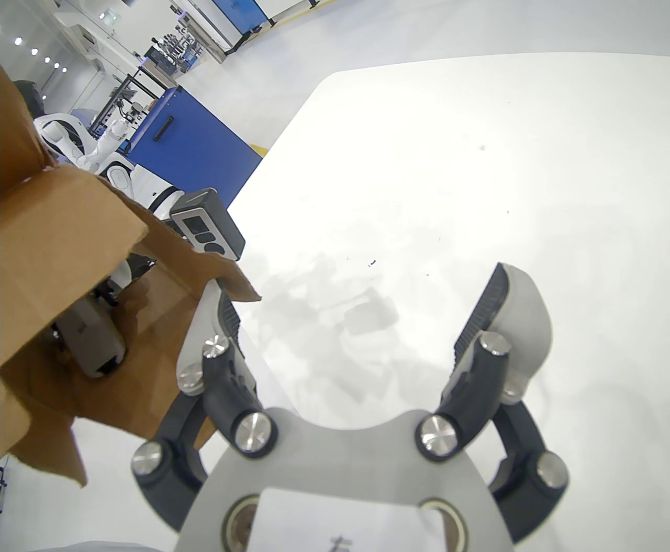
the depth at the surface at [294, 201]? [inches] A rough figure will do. 19
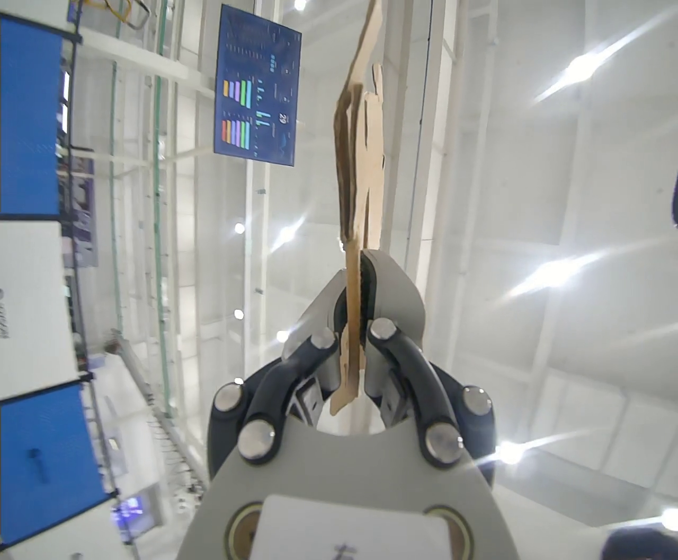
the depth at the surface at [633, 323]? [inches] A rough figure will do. 130
